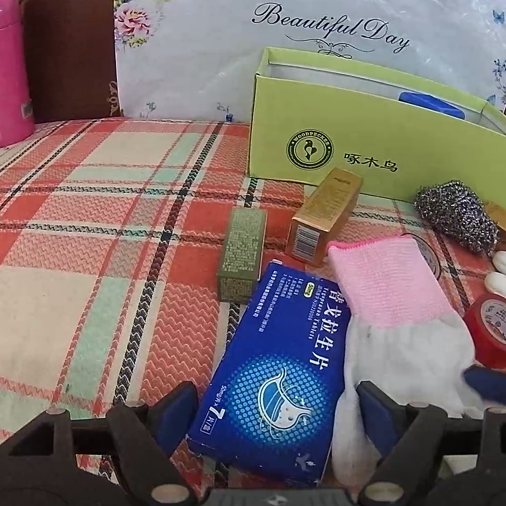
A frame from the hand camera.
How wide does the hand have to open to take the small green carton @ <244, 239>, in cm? 2.2
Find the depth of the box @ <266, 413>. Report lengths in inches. 5.2
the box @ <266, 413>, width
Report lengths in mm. 50
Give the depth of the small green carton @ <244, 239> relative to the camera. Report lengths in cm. 20.5
